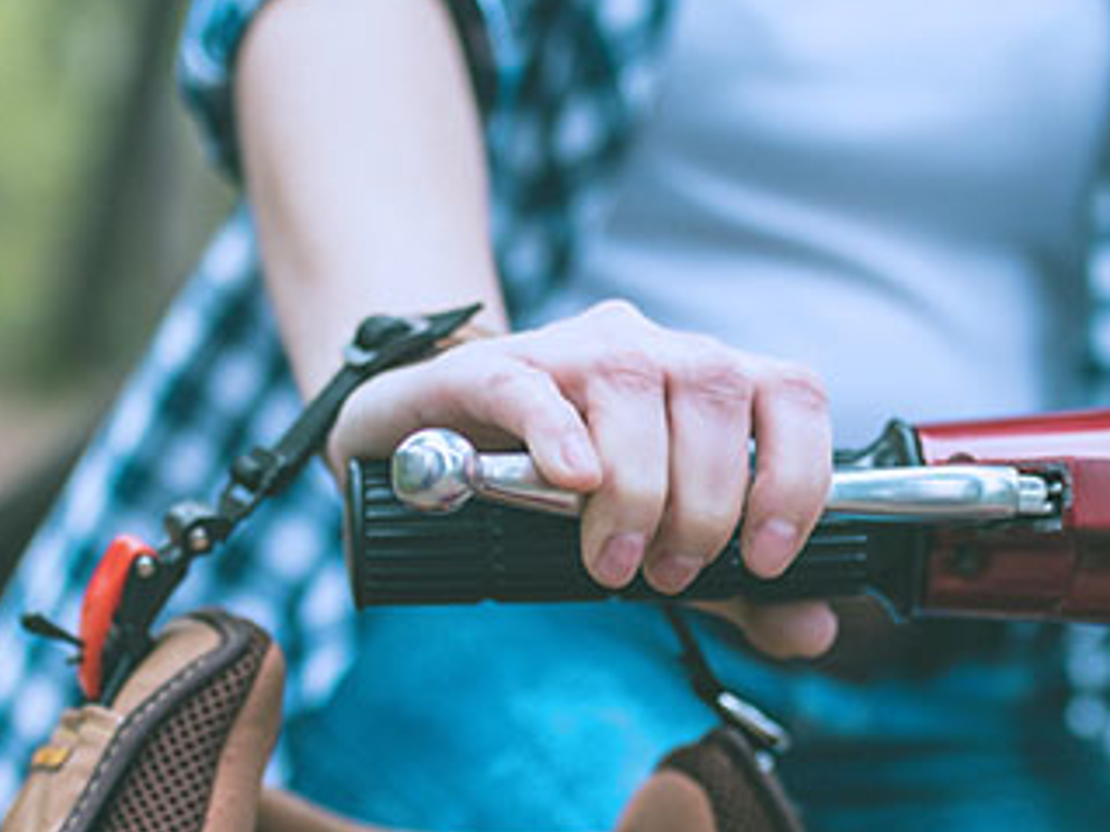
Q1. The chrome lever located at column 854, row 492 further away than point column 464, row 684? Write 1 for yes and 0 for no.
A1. 0

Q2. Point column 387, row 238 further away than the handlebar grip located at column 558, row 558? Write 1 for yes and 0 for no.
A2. 1

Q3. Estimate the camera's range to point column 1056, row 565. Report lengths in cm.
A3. 52.8 centimeters

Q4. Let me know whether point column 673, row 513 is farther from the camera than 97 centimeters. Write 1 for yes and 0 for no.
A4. 0

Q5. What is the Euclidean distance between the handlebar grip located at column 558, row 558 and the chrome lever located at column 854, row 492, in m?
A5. 0.066 meters

